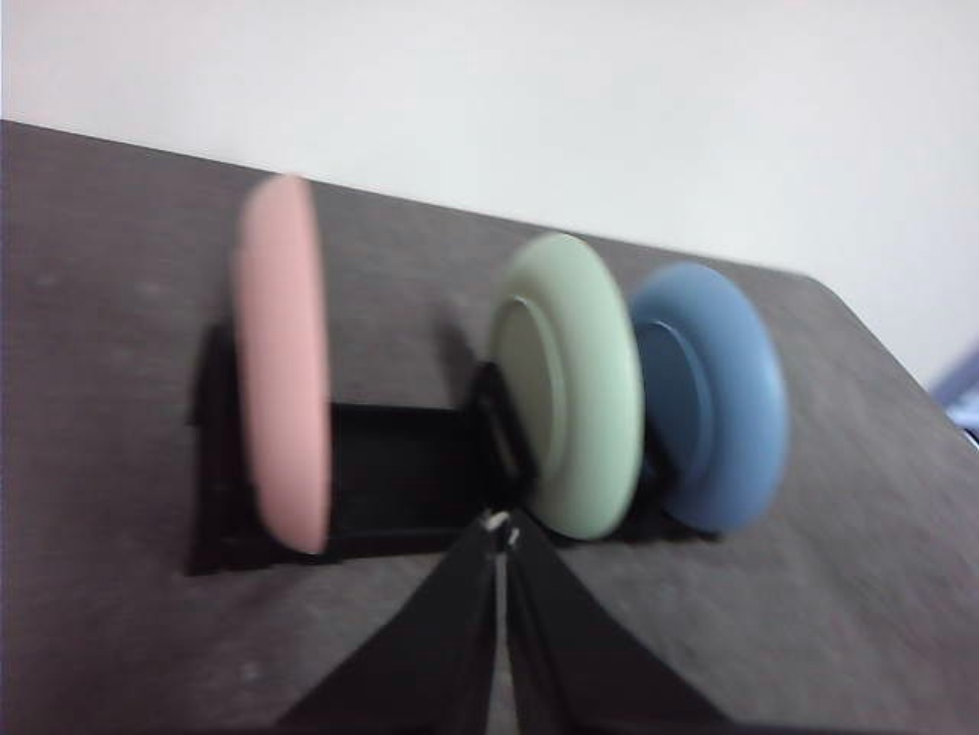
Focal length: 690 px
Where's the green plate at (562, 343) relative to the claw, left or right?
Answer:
Relative to my fingers, the green plate at (562, 343) is on my right.
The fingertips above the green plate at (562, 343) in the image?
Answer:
No.
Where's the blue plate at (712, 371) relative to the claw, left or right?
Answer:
Relative to my fingers, the blue plate at (712, 371) is on my right.
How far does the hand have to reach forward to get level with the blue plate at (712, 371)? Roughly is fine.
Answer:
The along-axis distance from the fingertips to the blue plate at (712, 371) works out to 30 cm.
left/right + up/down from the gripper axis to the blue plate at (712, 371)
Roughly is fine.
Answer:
Aligning the claw with the blue plate at (712, 371) in the gripper frame takes 13 cm right and 8 cm down.
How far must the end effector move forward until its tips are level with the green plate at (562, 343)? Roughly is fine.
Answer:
Ignoring sideways offset, the green plate at (562, 343) is ahead of the fingertips along the gripper's axis by 26 cm.
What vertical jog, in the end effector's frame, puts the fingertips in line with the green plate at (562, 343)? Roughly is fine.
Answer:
In the end effector's frame, the vertical correction needed to align with the green plate at (562, 343) is 5 cm down.
